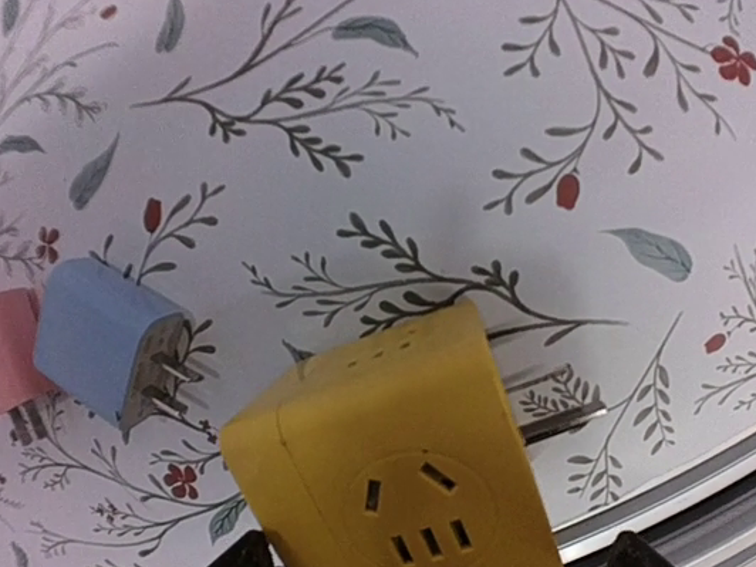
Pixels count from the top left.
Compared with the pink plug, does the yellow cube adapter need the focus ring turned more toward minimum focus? Yes.
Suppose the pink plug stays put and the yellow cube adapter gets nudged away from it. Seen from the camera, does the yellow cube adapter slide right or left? Right.
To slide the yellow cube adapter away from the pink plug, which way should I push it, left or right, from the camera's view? Right.
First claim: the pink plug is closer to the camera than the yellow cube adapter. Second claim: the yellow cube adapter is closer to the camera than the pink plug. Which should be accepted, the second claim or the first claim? The second claim.
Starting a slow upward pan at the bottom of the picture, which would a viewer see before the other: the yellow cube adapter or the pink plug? The yellow cube adapter.
